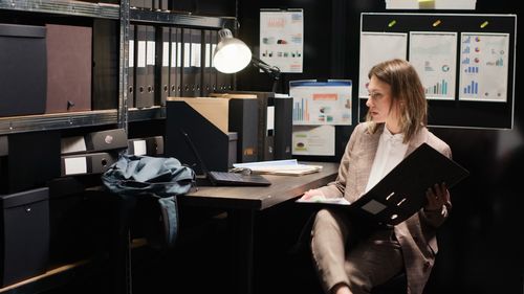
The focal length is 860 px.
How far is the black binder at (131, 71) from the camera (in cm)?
349.2
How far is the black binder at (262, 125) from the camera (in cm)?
393.8
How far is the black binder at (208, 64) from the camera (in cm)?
405.5
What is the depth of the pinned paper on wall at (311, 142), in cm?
432.8
